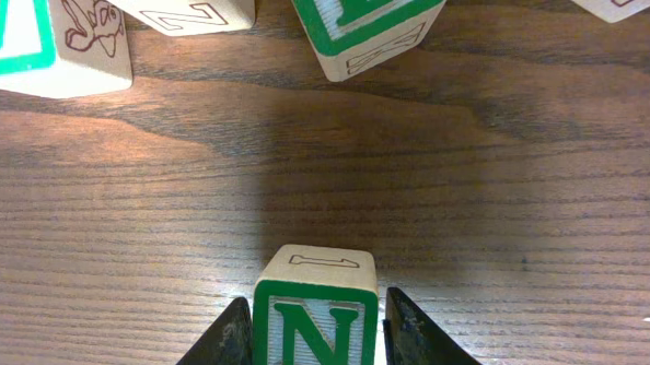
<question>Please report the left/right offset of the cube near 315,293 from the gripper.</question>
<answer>0.2 centimeters to the right</answer>
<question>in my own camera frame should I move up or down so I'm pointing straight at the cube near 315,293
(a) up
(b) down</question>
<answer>a</answer>
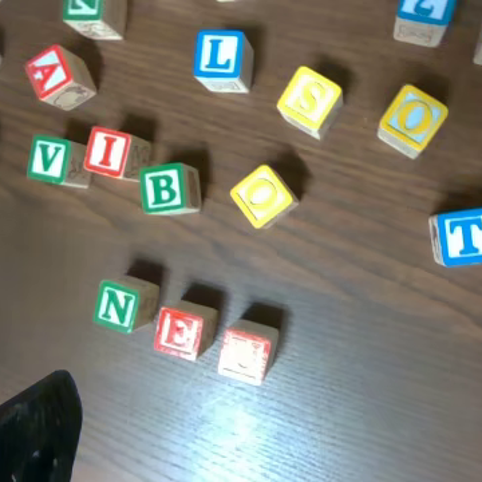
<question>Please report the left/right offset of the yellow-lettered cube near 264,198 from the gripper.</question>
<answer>0.7 centimeters to the left</answer>
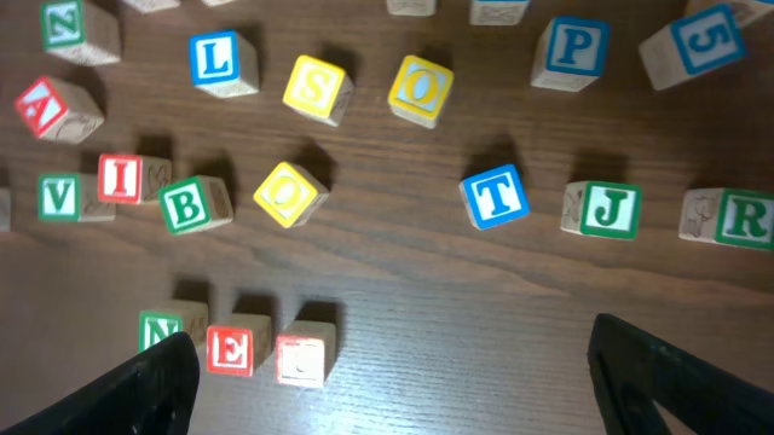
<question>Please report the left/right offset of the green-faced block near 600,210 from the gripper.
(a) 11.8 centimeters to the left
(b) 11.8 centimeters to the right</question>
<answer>b</answer>
